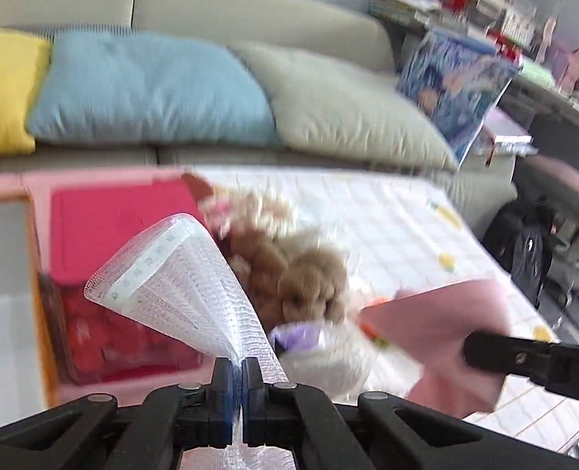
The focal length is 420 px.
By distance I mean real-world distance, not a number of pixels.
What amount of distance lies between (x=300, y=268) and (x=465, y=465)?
0.885 ft

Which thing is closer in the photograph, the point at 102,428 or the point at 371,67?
the point at 102,428

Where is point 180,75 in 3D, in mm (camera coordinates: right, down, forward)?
(-180, -276, 660)

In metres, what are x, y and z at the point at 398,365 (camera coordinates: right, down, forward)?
(0.115, 0.131, 0.404)

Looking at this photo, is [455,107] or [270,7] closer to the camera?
[455,107]

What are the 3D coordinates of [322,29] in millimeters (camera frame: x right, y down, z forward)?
(133, -730, 1352)

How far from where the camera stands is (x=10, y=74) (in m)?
0.546

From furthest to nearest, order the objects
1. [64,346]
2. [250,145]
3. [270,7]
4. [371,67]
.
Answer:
[371,67], [270,7], [250,145], [64,346]

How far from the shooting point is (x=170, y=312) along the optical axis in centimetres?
13.3

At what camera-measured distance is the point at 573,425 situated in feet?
1.285

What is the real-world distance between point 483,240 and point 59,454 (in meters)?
1.196

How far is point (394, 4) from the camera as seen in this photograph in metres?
1.439

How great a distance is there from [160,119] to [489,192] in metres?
0.876

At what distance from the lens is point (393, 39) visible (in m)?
1.539

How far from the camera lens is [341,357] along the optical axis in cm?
26.7

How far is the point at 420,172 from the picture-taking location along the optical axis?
866 mm

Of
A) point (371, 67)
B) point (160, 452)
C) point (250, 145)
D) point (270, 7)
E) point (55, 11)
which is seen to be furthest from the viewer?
point (371, 67)

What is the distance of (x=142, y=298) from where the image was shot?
5.41 inches

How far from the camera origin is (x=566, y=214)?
1442 mm

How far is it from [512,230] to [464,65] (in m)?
0.441

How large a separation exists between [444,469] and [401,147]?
799mm

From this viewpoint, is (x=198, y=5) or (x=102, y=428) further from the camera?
(x=198, y=5)

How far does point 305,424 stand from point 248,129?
0.656 m
